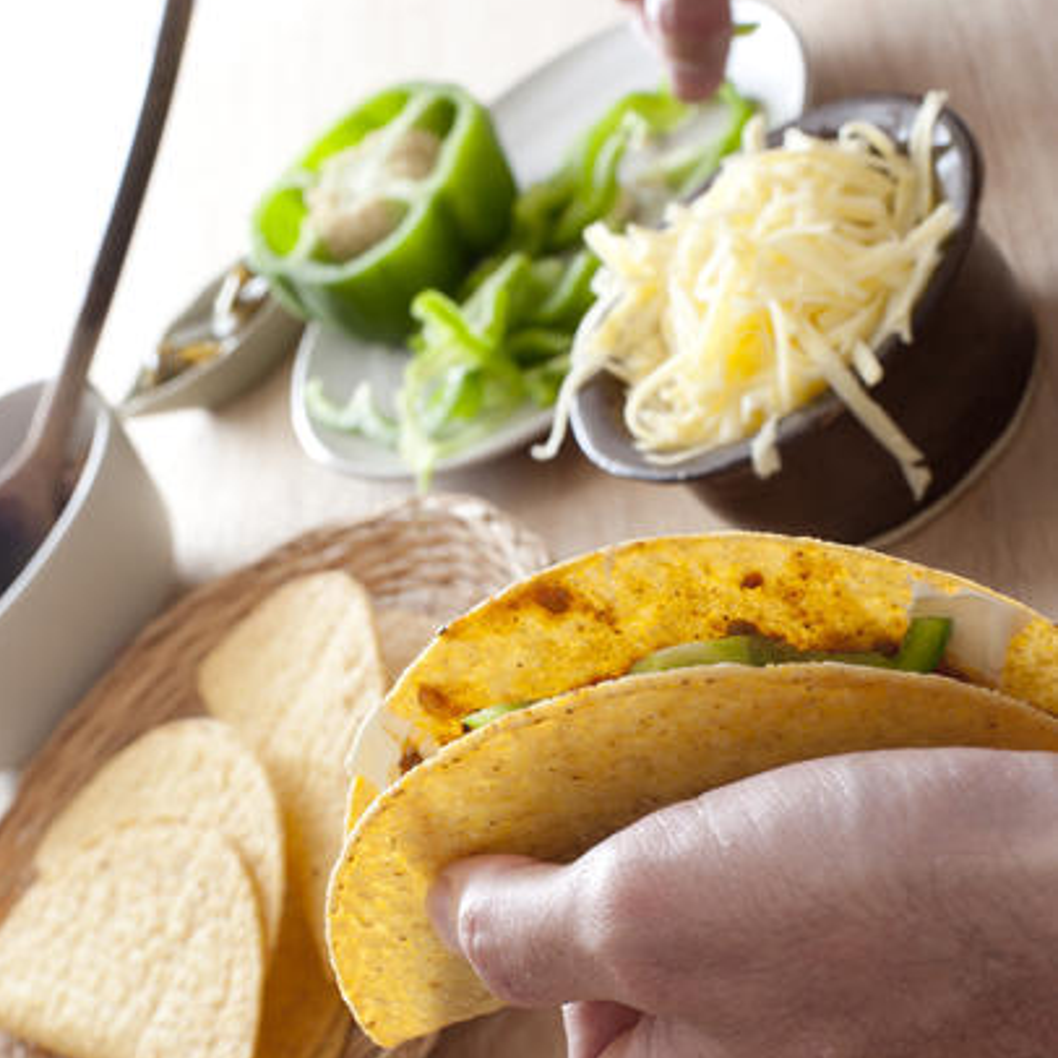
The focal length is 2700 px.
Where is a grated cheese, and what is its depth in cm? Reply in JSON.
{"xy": [767, 295], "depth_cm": 77.1}
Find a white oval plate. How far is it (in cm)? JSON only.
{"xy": [538, 155], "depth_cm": 103.7}
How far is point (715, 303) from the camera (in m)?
0.78
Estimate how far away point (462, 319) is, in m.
0.93
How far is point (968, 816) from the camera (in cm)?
56.2
